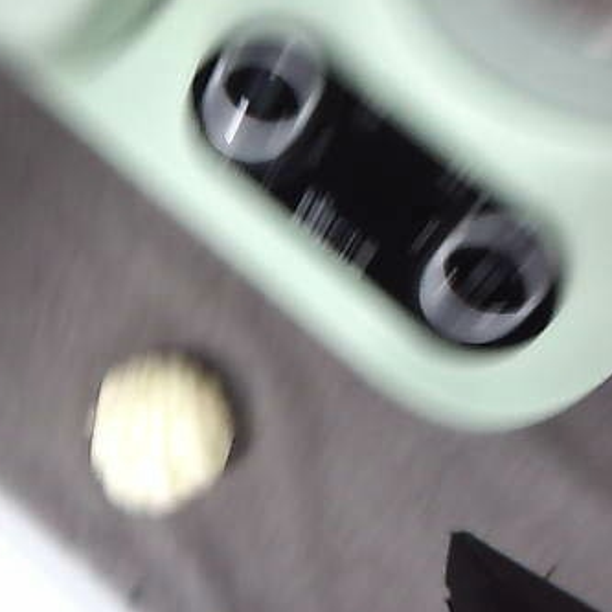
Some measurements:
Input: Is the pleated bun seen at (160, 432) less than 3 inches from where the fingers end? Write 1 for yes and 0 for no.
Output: 0
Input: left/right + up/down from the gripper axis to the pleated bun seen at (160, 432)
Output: left: 0.5 inches, then down: 2.3 inches
